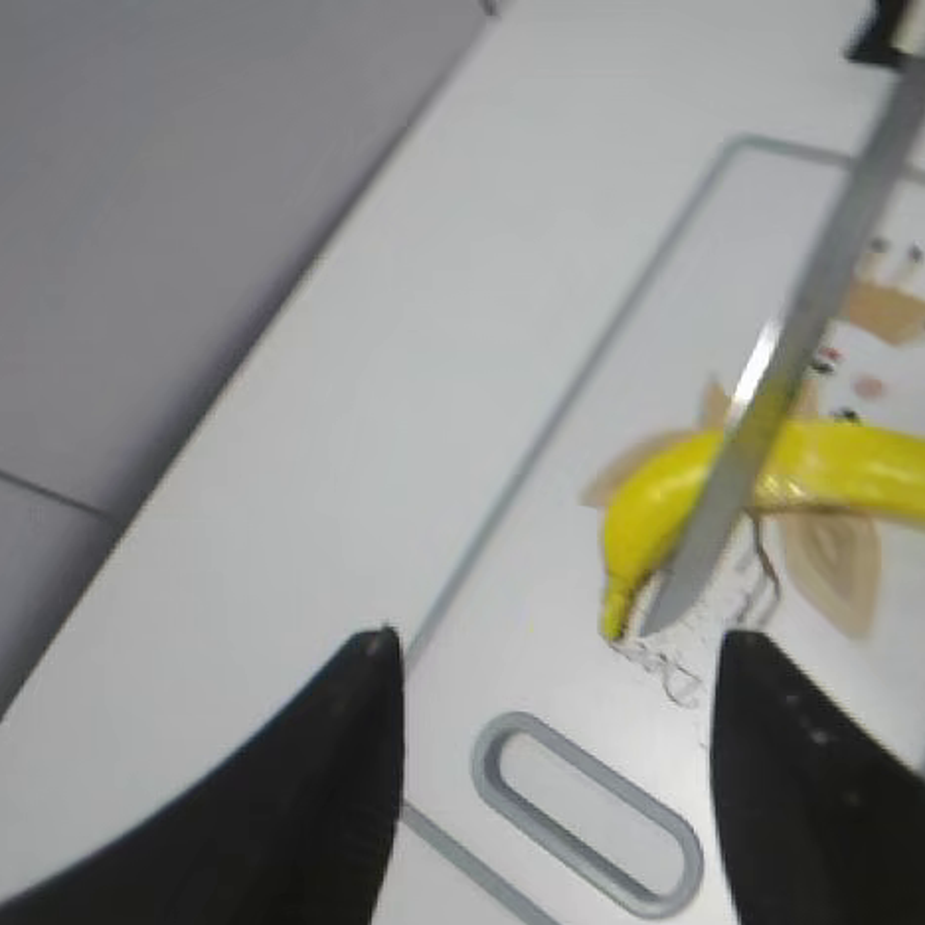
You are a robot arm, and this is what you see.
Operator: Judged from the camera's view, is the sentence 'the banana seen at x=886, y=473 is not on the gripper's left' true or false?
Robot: true
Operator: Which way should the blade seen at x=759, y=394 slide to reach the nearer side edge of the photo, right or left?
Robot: right
